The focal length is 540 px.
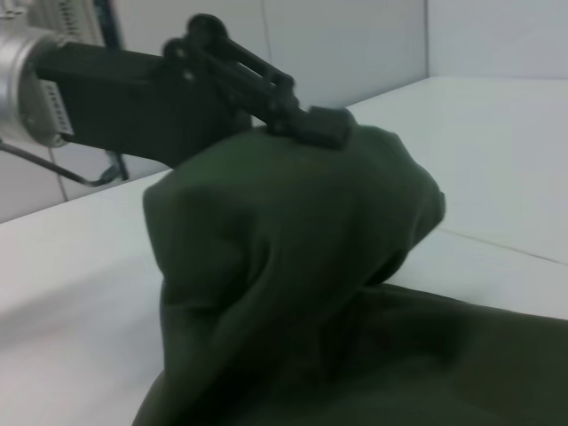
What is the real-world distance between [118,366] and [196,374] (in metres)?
0.13

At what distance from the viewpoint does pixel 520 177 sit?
595 mm

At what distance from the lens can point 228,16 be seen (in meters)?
0.87

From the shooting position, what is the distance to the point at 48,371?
1.307ft

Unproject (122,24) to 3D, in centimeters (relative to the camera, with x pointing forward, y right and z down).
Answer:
(77.2, -23.6, -27.2)

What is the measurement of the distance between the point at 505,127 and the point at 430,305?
50.2 cm

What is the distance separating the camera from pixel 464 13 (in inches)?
42.10

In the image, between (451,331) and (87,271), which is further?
(87,271)

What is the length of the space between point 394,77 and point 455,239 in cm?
72.5

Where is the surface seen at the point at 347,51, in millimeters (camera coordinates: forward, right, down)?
(1045, 113, -316)

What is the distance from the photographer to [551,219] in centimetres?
49.4

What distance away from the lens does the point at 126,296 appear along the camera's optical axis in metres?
0.49

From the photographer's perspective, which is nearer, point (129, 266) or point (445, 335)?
point (445, 335)

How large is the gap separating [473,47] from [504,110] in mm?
276

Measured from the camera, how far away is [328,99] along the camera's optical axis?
3.439ft

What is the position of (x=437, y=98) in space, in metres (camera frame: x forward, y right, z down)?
(1.009, 0.278, -0.218)

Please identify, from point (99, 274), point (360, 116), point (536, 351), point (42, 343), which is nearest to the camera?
point (536, 351)

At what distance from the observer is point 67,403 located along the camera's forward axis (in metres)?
0.36

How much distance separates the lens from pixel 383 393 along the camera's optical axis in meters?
0.31

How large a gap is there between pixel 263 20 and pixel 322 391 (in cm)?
73.8

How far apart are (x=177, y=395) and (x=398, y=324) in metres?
0.15

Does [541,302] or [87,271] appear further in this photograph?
[87,271]

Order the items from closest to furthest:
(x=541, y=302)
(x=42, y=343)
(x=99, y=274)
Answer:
(x=541, y=302) → (x=42, y=343) → (x=99, y=274)
